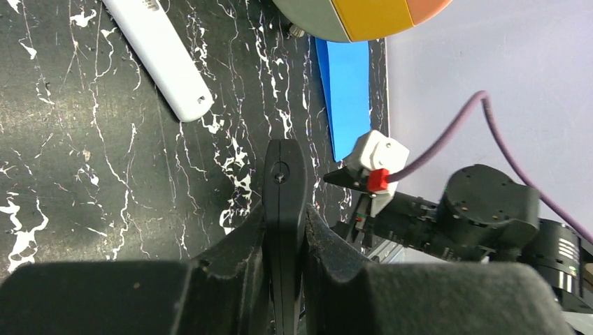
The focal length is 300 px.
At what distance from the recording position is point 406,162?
0.816 metres

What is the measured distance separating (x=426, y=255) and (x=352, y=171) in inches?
27.16

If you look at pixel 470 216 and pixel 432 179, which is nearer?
pixel 470 216

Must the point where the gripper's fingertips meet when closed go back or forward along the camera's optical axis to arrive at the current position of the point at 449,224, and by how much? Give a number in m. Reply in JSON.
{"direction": "forward", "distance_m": 0.120}

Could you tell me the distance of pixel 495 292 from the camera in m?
0.032

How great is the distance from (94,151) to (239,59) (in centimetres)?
19.9

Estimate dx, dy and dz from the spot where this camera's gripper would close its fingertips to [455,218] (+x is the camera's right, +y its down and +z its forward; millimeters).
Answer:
(141, 23, 104)

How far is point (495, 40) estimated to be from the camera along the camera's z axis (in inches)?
25.31

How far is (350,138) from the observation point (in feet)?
1.946

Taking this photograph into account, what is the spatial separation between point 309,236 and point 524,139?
741mm

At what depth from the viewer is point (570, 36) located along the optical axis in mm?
568

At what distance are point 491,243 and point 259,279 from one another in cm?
26.9

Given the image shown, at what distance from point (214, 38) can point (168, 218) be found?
20.8 centimetres

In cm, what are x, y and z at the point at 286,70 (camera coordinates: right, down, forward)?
(-0.7, -14.7, 44.3)

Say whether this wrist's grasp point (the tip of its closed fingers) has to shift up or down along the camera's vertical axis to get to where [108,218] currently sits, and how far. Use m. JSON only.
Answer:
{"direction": "down", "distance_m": 0.024}

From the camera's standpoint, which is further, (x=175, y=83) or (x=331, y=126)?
(x=331, y=126)

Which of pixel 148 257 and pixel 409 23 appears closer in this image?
pixel 148 257

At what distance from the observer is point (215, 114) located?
1.143 ft

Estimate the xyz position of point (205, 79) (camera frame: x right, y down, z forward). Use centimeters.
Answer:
(-9.6, -10.2, 33.6)

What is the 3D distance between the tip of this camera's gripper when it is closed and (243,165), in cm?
24.4

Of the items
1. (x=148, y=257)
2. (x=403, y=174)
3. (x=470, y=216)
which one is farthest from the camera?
(x=148, y=257)

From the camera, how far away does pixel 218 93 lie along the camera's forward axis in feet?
1.151

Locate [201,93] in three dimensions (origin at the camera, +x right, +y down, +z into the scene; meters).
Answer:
(-0.091, -0.079, 0.307)

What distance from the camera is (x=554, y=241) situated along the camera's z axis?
27.7cm

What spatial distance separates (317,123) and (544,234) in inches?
13.03

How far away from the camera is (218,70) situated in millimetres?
350

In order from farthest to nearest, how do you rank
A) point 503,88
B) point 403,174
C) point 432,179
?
point 432,179, point 503,88, point 403,174
